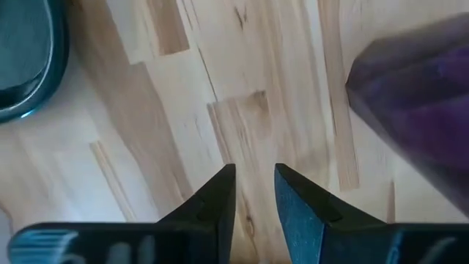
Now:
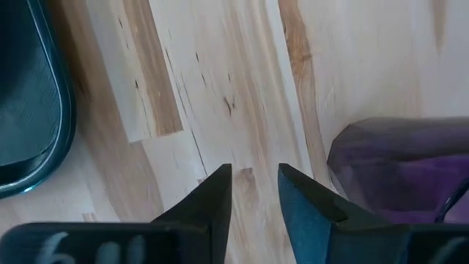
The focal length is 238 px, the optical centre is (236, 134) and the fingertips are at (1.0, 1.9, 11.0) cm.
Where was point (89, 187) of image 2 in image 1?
[91, 113]
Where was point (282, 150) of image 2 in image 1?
[298, 70]
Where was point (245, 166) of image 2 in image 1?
[257, 89]
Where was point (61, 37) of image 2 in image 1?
out of view
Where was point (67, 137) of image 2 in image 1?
[61, 61]
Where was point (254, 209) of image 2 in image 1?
[266, 137]
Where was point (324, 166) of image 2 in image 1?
[342, 89]
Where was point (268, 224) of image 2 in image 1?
[280, 151]
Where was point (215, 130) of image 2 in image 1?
[224, 49]
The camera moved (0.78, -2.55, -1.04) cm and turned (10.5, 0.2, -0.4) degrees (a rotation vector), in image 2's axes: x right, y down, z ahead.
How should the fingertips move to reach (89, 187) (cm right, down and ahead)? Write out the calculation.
Match in image 1: (91, 113)
Lens distortion: small
Corrected for the turn = (91, 113) rotated by (-10.5, -0.2, 0.4) degrees = (90, 156)
Parallax in y = 156 - 187 = -31 px
Pixels from centre = 156 - 134 = 22 px
Depth = (focal length * move down - pixels from centre * move ahead) / parallax = (238 * (-2.55) - 22 * (-1.04)) / (-31) = (-606.9 - (-22.88)) / (-31) = -584.02 / (-31) = 18.8 cm
Right of the camera: about -11.8 cm
Down from the camera: about 4.2 cm
Offset = (right, down, depth) - fingertips = (-11.8, 4.2, 18.8) - (1.0, 1.9, 11.0) = (-12.8, 2.3, 7.8) cm
Would closing now pinch that exact spot? no
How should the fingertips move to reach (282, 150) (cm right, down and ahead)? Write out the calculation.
Match in image 1: (298, 70)
Lens distortion: small
Corrected for the turn = (298, 70) rotated by (-10.5, -0.2, 0.4) degrees = (295, 116)
Parallax in y = 116 - 150 = -34 px
Pixels from centre = 116 - 134 = -18 px
Depth = (focal length * move down - pixels from centre * move ahead) / parallax = (238 * (-2.55) - (-18) * (-1.04)) / (-34) = (-606.9 - 18.72) / (-34) = -625.62 / (-34) = 18.4 cm
Right of the camera = (x - centre x) * depth / focal length = (282 - 236) * 18.4 / 238 = 3.6 cm
Down from the camera = (y - centre y) * depth / focal length = (150 - 134) * 18.4 / 238 = 1.2 cm
Offset = (right, down, depth) - fingertips = (3.6, 1.2, 18.4) - (1.0, 1.9, 11.0) = (2.6, -0.7, 7.4) cm
Would closing now pinch that exact spot? no
